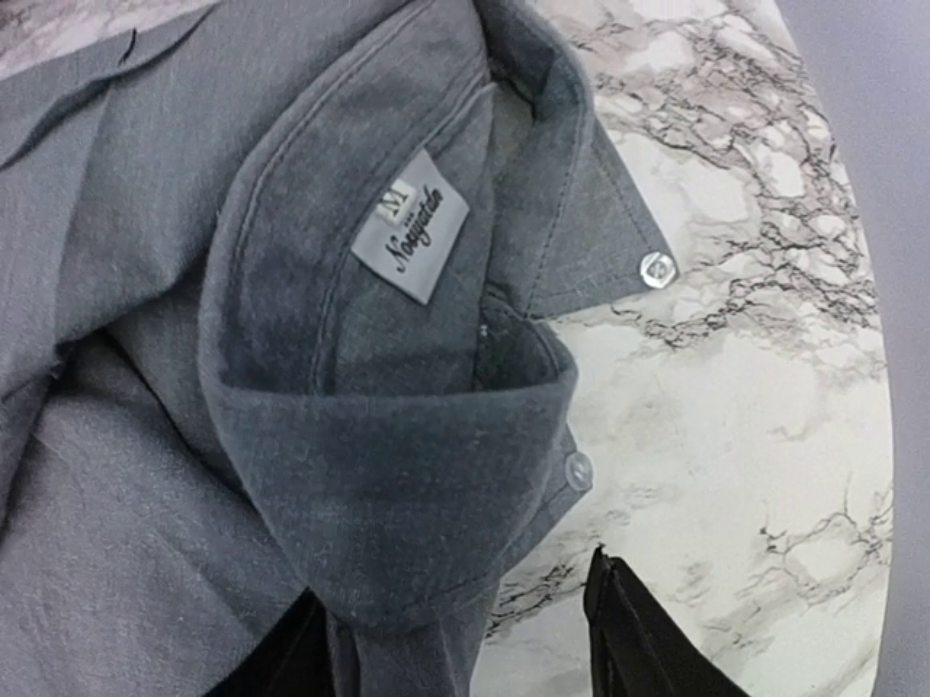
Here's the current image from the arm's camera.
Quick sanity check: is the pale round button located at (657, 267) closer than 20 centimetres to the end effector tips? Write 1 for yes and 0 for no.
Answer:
1
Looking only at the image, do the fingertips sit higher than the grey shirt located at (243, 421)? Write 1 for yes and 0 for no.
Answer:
0
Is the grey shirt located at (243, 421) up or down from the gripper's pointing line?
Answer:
up
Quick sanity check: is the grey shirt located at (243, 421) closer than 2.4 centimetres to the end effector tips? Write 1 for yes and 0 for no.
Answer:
0
